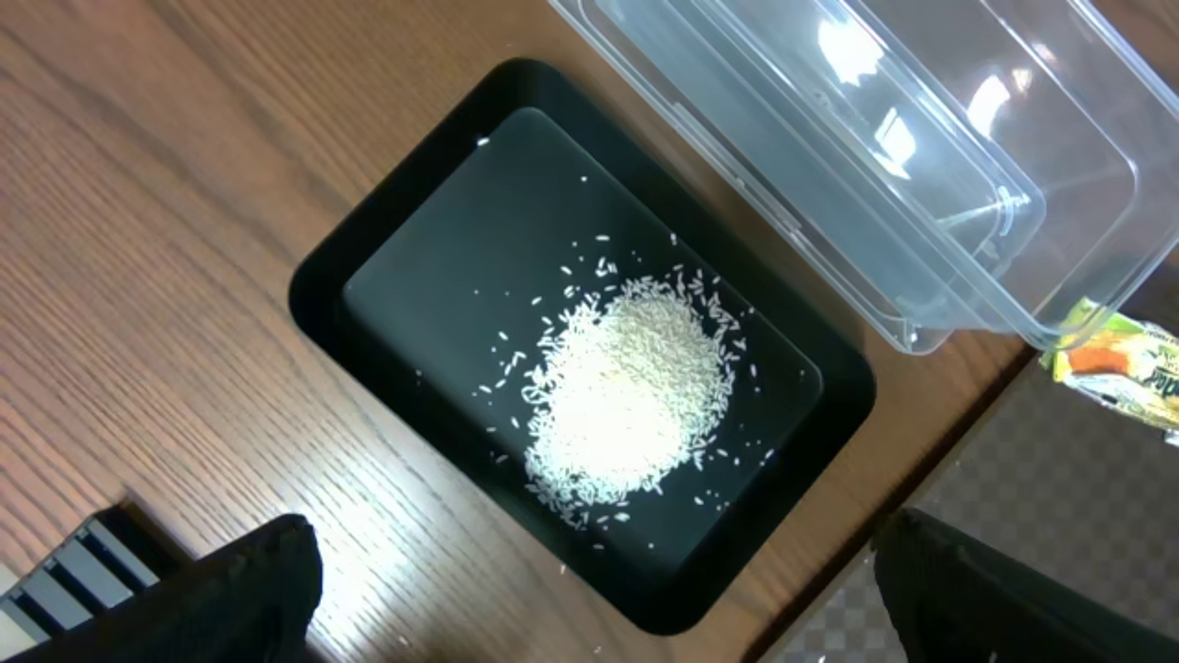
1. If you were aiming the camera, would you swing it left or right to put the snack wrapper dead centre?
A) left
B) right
B
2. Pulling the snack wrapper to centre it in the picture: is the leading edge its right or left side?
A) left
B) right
A
